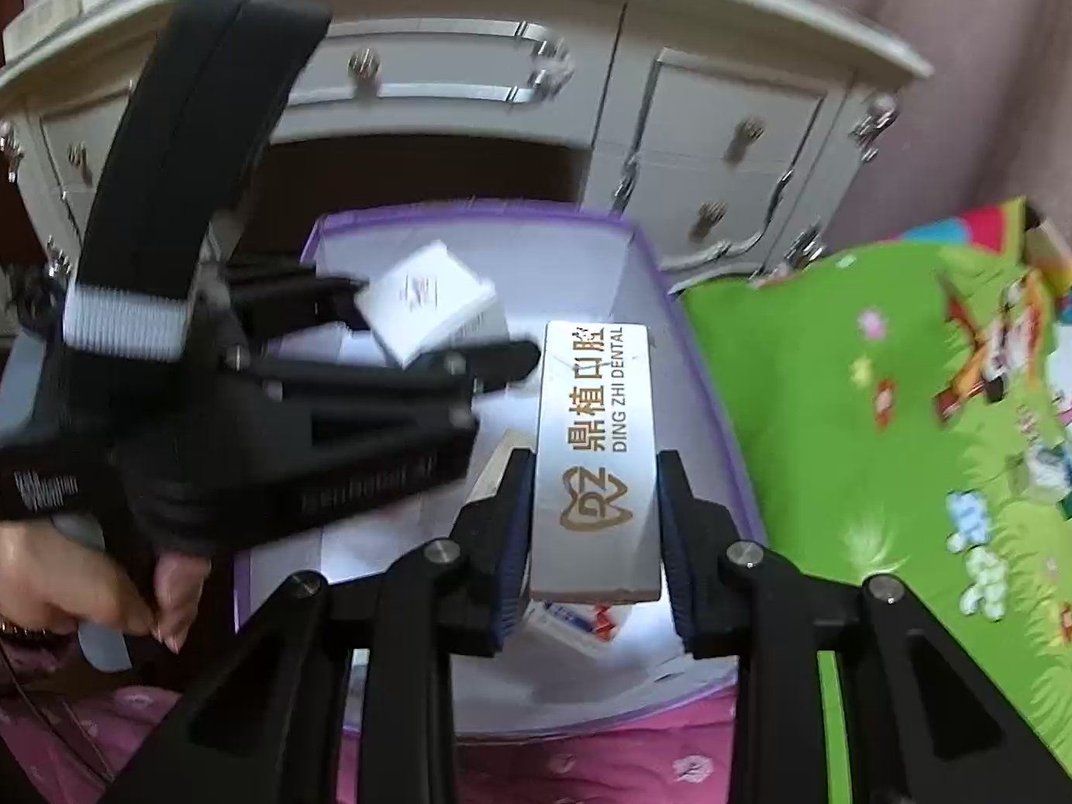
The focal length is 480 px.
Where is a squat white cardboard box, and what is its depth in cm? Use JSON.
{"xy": [595, 504], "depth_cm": 10.6}
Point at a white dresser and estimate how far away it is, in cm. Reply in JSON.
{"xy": [725, 105], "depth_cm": 41.0}
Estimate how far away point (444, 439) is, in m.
0.10
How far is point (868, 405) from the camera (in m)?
0.24
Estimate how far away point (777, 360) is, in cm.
25.2
